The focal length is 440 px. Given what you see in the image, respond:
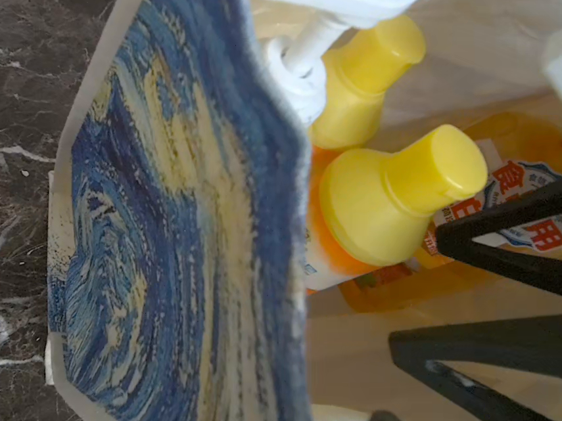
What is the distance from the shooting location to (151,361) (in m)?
0.142

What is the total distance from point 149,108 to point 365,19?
6.5 centimetres

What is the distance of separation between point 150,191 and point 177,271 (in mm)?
28

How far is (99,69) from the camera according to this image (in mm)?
158

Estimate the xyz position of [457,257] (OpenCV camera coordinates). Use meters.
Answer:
(0.087, 0.022, 0.271)

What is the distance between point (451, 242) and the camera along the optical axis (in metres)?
0.268

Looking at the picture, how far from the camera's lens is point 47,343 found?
0.294 metres

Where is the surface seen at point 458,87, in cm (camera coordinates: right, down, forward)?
(10.2, -7.2, 31.0)

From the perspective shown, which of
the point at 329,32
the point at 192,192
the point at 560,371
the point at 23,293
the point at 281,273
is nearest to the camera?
the point at 281,273

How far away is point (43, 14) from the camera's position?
385mm

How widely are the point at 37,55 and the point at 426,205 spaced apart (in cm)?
35.6

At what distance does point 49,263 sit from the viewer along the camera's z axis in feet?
1.020

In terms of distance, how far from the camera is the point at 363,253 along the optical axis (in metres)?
0.208

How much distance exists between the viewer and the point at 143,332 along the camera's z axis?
15.0 cm

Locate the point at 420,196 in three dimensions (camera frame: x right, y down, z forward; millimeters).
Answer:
(49, -6, 190)

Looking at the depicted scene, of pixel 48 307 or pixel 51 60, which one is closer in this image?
pixel 48 307

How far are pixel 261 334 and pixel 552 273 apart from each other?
8.34 inches

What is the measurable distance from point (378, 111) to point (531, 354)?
0.374ft

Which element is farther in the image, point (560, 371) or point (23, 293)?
point (23, 293)

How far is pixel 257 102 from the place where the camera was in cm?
9.1

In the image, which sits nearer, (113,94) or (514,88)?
(113,94)

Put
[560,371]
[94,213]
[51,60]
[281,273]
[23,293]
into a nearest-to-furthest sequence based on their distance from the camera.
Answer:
1. [281,273]
2. [560,371]
3. [94,213]
4. [23,293]
5. [51,60]

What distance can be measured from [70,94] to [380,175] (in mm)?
302
